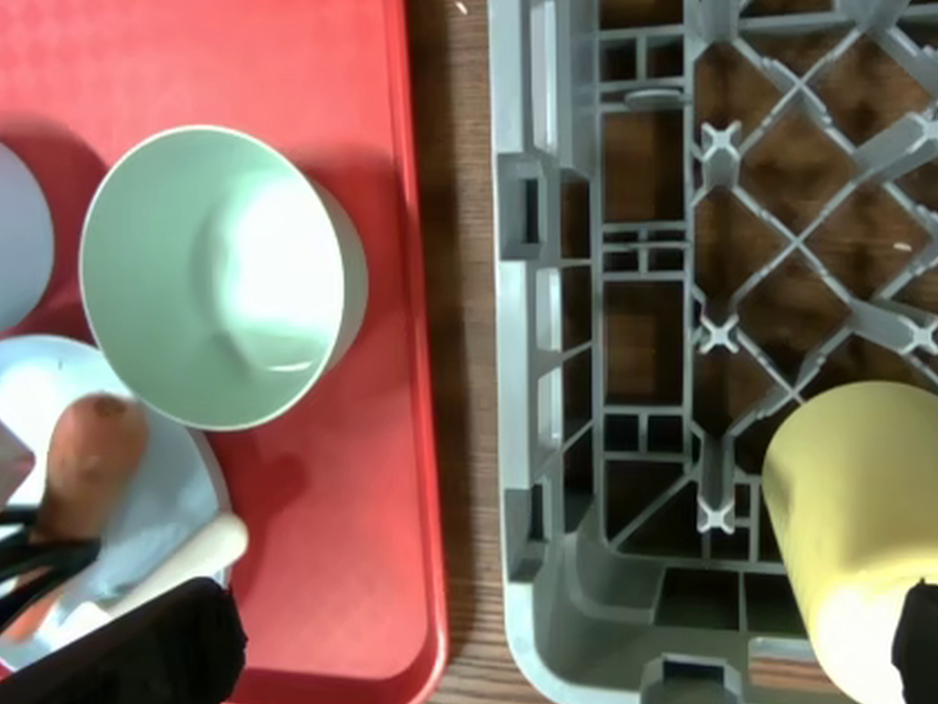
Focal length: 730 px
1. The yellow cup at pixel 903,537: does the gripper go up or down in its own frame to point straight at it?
down
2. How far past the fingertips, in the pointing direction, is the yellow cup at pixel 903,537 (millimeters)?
75
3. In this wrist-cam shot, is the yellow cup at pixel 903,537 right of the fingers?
yes
